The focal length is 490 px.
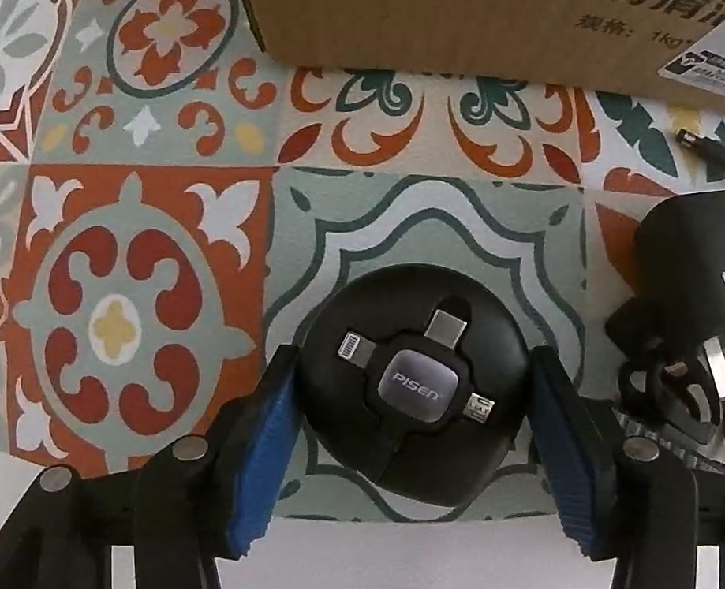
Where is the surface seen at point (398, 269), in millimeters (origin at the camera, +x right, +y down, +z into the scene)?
(8, -6, 110)

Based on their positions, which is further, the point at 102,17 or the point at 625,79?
the point at 102,17

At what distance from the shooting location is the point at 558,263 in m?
0.133

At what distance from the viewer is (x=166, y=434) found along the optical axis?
0.430 feet

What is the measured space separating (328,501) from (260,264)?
2.74 inches

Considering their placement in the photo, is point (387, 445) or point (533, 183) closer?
point (387, 445)

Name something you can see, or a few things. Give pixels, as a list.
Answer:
- round black PISEN cable reel (416, 397)

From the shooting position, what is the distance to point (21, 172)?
13.7 cm

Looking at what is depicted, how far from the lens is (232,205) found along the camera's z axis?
13.5 centimetres

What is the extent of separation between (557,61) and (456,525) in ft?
0.448

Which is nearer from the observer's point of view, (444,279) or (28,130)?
(444,279)

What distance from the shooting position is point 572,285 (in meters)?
0.133

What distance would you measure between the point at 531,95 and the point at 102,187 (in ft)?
0.458

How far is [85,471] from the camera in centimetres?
13.0

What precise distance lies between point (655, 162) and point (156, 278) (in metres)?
0.162

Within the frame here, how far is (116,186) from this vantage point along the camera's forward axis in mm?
136

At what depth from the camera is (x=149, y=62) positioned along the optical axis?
0.139 meters

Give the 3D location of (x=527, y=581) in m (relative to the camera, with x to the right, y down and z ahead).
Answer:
(0.048, 0.093, 0.128)
